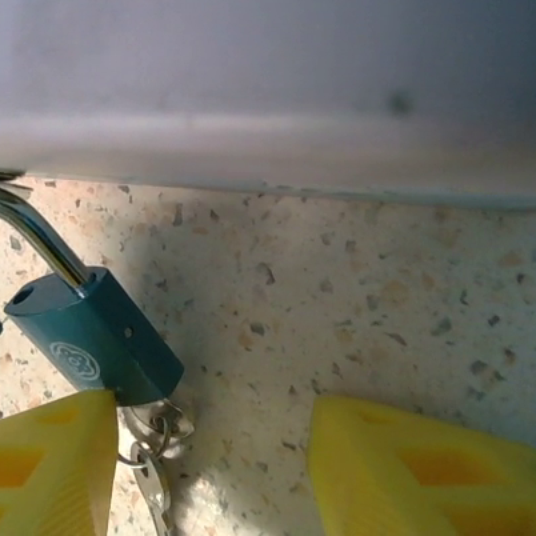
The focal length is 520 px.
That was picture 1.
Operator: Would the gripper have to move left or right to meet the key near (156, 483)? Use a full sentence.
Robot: The side of the gripper that the key near (156, 483) is on is the left.
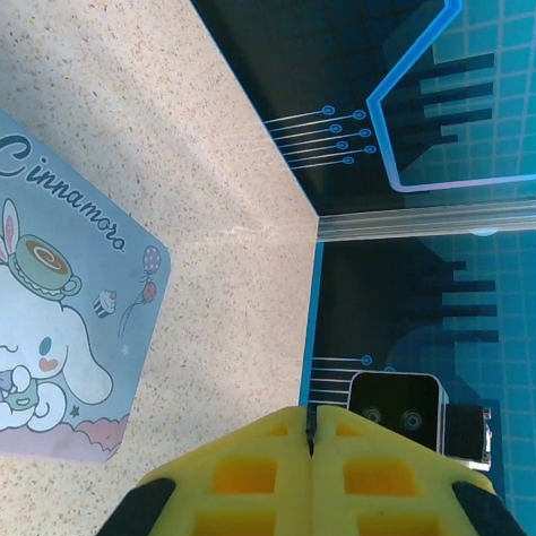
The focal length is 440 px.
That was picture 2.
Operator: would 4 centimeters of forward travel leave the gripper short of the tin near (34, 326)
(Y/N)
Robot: Y.
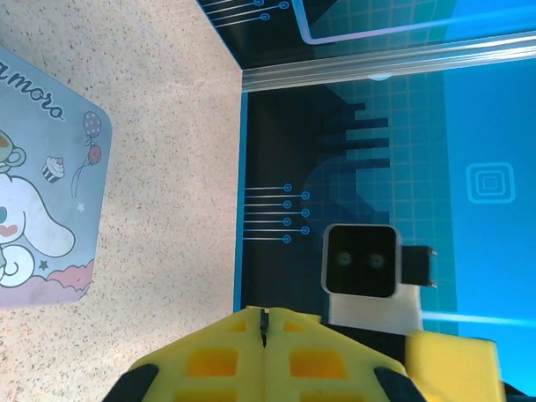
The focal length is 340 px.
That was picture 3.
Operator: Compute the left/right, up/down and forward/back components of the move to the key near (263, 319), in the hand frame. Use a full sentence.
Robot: I can touch the key near (263, 319) with my fingertips by moving 0.0 centimeters left, 1.1 centimeters up and 0.7 centimeters back.
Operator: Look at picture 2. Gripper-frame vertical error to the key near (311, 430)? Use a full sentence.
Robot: Relative to where the jaws point in the wrist view, the key near (311, 430) is 1.2 centimeters up.
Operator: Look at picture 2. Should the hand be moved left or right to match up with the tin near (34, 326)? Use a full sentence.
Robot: To reach the tin near (34, 326), the hand has to go left.
